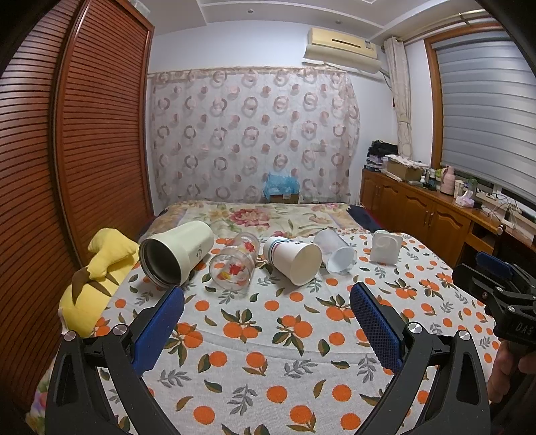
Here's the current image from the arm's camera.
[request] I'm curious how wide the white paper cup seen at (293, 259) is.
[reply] Approximately 0.060 meters.
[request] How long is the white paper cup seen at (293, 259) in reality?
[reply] Approximately 0.099 meters.
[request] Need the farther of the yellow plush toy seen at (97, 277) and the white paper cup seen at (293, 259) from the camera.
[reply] The yellow plush toy.
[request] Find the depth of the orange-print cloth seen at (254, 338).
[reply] Approximately 0.227 meters.
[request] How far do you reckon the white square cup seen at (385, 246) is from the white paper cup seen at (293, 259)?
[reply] Approximately 0.212 meters.
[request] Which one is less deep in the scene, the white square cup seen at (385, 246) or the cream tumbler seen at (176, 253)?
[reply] The cream tumbler.
